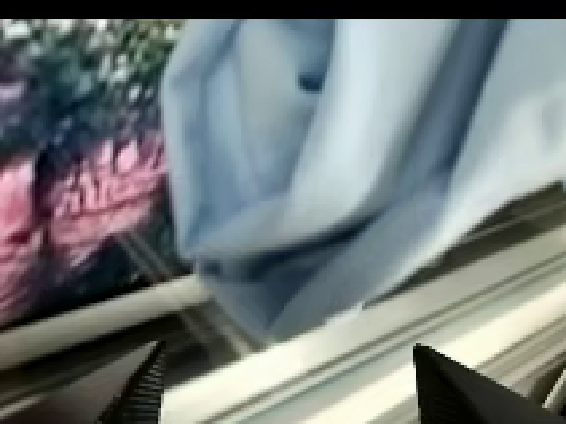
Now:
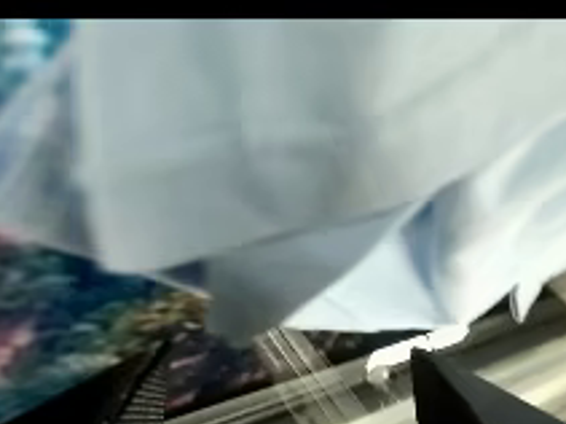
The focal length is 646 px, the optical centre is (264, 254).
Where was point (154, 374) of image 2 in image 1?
on the gripper
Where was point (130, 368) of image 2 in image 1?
on the gripper
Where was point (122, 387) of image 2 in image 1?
on the gripper
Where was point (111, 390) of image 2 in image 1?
on the gripper
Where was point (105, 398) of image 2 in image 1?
on the gripper
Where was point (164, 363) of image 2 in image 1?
on the gripper
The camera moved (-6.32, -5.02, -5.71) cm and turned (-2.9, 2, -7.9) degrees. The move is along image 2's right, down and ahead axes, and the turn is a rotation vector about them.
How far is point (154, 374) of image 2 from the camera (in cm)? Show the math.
In image 1: it moves with the camera, so can't triangulate
Depth by eye ≈ 12.8 cm
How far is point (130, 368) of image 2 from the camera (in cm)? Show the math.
In image 1: it moves with the camera, so can't triangulate
Depth by eye ≈ 12.8 cm
